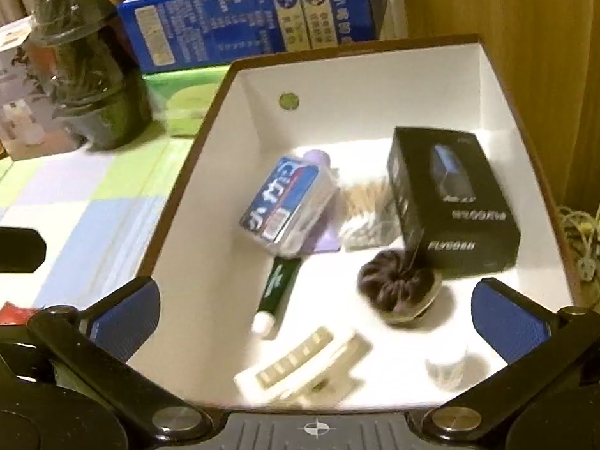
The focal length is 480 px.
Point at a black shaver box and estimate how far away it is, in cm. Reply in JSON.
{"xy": [453, 210], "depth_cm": 34.2}
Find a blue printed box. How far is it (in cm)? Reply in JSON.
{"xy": [336, 2], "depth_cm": 44.1}
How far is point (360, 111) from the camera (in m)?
0.490
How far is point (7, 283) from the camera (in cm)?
45.0
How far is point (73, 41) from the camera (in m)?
0.514
